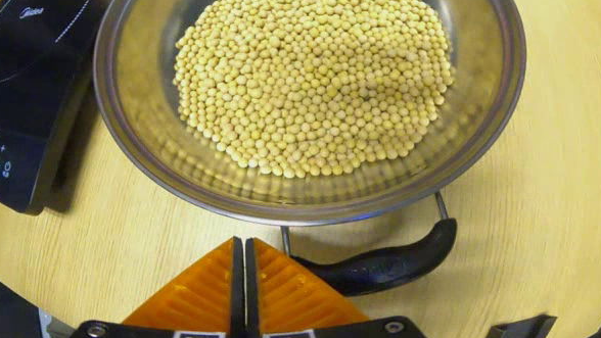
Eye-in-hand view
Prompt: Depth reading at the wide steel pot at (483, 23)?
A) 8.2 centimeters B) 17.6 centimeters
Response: B)

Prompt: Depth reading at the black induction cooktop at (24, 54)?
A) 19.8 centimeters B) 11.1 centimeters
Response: A)

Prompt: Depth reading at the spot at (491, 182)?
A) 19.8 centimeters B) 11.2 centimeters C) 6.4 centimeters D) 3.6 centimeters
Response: A)

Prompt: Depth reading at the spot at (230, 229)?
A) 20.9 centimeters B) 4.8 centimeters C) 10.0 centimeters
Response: A)

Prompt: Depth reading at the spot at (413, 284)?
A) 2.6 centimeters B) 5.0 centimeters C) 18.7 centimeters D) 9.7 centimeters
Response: C)

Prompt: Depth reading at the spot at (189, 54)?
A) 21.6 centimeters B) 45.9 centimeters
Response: A)

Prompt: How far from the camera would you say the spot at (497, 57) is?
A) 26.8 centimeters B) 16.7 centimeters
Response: B)

